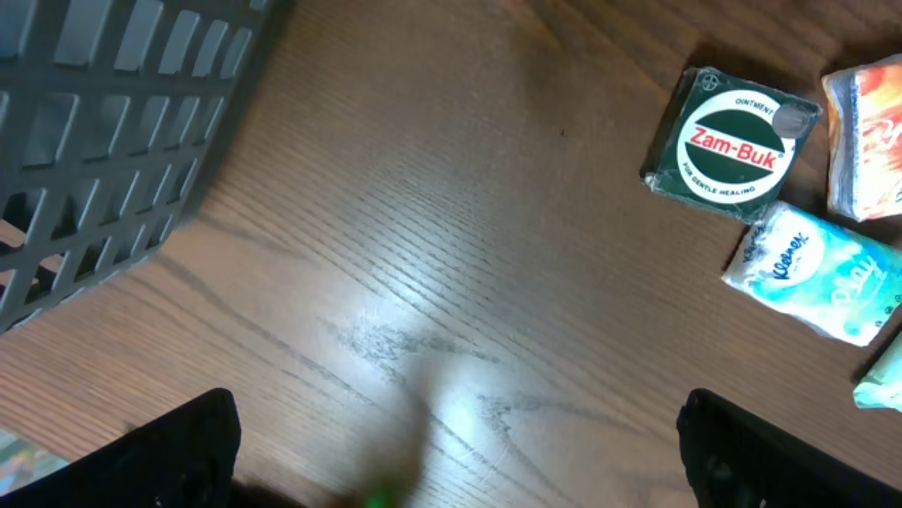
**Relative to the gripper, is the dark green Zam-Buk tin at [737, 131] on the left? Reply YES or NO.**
NO.

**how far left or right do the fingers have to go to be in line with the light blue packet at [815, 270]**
Right 186 mm.

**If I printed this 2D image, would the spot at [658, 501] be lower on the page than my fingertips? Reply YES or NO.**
YES.

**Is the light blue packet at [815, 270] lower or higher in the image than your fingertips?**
Higher.

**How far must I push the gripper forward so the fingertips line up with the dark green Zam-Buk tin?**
About 160 mm.

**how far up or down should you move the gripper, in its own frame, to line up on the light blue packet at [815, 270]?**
Down 37 mm.

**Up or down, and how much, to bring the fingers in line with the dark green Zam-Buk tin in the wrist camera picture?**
Up 28 mm.

